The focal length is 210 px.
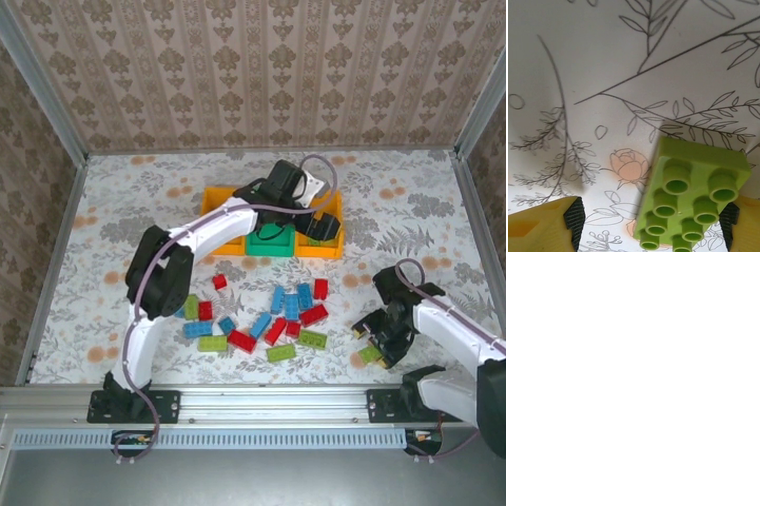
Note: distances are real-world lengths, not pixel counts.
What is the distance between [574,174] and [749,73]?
0.256 ft

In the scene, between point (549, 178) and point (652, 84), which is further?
point (549, 178)

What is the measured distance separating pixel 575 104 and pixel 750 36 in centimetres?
5.4

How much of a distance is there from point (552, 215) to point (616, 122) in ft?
0.130

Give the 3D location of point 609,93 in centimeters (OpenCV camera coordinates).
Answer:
(-0.8, -1.0, 6.4)

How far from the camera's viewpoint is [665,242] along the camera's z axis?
0.336 ft

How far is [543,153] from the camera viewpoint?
0.087m

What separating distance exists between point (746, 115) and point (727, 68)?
0.018 m

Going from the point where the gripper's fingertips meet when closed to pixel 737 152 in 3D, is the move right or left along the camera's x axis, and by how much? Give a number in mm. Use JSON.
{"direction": "right", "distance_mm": 28}

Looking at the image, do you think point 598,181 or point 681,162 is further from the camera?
point 598,181

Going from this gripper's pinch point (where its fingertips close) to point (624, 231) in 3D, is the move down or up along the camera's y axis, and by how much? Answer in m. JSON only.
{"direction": "down", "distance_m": 0.027}

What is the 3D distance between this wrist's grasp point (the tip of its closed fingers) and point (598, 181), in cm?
2.6

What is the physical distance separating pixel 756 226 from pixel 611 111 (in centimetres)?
5.9

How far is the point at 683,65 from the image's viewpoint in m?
0.055

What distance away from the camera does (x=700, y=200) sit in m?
0.075

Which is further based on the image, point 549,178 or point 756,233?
point 549,178

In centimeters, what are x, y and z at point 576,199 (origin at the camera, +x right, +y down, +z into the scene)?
(-2.4, 3.1, 8.7)

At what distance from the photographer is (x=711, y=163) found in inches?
2.53

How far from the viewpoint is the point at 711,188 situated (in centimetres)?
6.6

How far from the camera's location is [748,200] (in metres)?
0.078

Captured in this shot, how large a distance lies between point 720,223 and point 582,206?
63 millimetres

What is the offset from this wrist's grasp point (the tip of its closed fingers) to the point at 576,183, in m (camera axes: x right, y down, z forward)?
(-0.034, -0.009, 0.004)

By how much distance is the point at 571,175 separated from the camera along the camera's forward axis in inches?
3.67

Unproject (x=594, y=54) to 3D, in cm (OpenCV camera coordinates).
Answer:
(-1.1, -2.0, 5.7)

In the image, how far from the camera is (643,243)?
0.331 feet
